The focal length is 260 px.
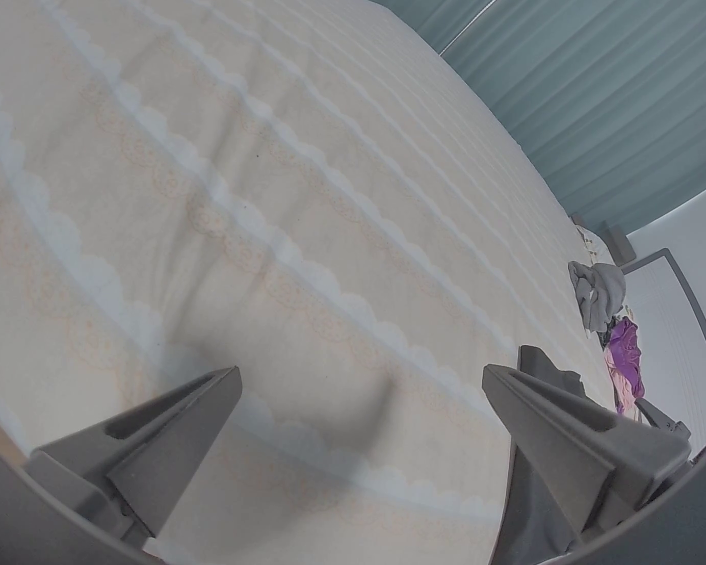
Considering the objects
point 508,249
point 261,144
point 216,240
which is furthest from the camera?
point 508,249

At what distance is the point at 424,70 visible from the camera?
50.7 centimetres

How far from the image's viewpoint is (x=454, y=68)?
108.8 centimetres

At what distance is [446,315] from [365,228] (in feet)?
0.306

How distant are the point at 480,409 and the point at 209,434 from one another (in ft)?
0.622

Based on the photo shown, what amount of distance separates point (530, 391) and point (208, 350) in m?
0.120

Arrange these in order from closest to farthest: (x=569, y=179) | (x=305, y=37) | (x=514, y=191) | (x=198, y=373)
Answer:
(x=198, y=373) < (x=305, y=37) < (x=514, y=191) < (x=569, y=179)

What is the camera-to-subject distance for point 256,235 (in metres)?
0.133

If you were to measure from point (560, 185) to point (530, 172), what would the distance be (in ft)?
2.597

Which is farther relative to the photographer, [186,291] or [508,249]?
[508,249]

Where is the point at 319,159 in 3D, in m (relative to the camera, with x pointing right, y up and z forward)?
(-0.025, 0.089, 0.179)

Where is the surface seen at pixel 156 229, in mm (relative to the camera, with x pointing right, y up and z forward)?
(-90, 21, 103)

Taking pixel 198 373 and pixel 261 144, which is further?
pixel 261 144

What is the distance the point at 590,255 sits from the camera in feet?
3.312

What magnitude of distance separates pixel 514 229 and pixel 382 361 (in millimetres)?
360

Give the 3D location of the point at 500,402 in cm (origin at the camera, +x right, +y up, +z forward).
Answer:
(5.2, -4.4, 8.4)

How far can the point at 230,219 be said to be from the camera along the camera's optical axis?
12.7cm

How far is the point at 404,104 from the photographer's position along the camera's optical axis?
0.317 meters

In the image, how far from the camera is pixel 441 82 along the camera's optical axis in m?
0.561

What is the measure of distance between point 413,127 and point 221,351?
1.078ft

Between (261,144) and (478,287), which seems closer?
(261,144)

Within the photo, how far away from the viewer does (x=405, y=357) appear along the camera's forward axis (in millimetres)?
164

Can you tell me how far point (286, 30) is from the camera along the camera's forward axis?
0.728 feet
